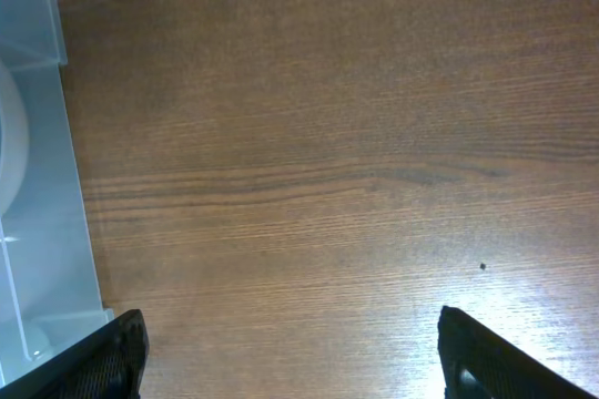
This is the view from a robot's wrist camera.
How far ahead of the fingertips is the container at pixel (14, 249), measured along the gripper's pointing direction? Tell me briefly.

Something like 7.2 inches.

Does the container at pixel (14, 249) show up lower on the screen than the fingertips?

No.

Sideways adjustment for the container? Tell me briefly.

9.0 inches to the left or so.

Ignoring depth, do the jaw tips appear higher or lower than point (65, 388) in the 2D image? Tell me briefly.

The jaw tips are higher in the 2D image.

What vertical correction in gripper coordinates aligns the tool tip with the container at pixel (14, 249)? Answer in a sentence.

The gripper should go 3.7 inches down.

